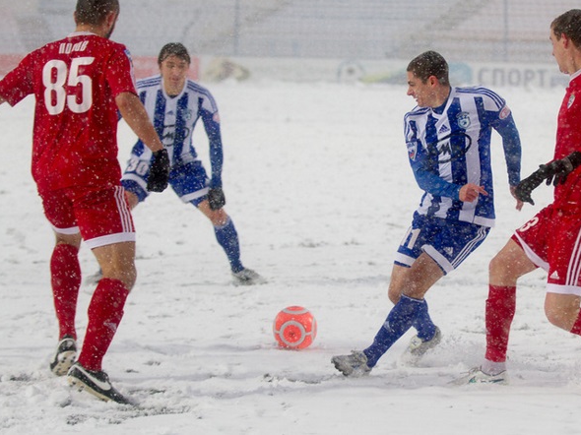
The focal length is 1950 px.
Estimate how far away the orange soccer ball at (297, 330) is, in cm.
968.7
